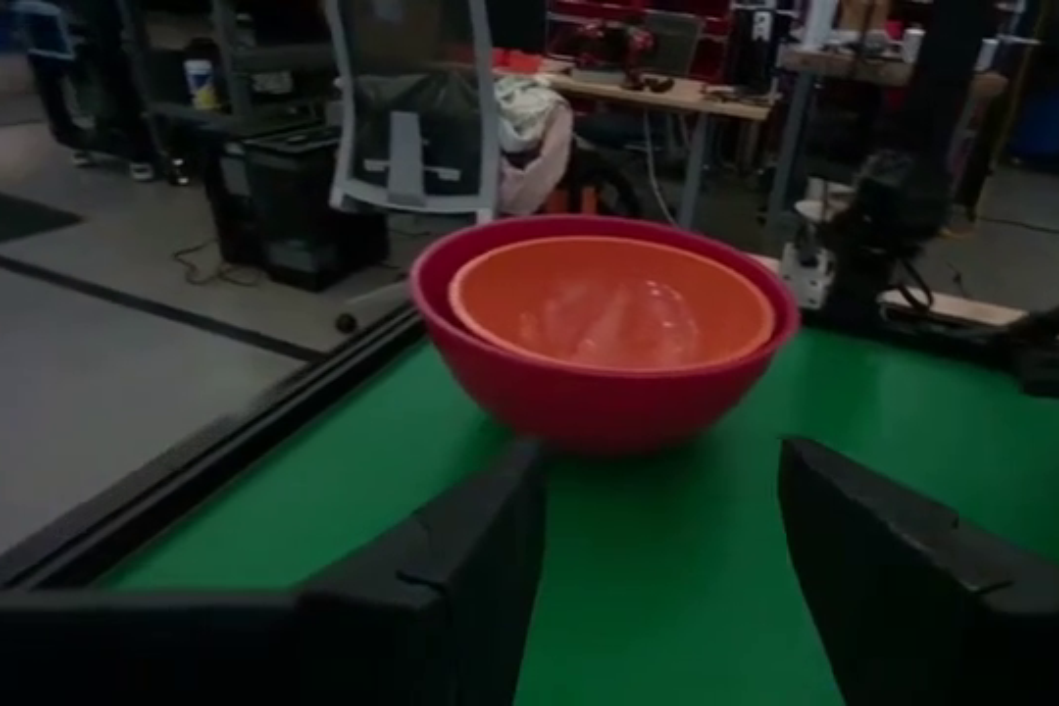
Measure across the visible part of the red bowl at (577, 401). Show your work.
Real span ≈ 20.1 cm
Opposite edges: (422, 316), (775, 354)
Apparent span = √((775 − 422)² + (354 − 316)²) = 355 px
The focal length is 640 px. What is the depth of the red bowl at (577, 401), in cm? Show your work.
Distance = focal length × real span ÷ apparent span = 640 × 20.1 ÷ 355 = 36.2 cm
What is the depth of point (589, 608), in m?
0.322
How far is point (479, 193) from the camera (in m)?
1.835
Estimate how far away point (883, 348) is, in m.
0.606
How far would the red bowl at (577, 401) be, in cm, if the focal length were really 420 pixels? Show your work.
Distance = focal length × real span ÷ apparent span = 420 × 20.1 ÷ 355 = 23.8 cm
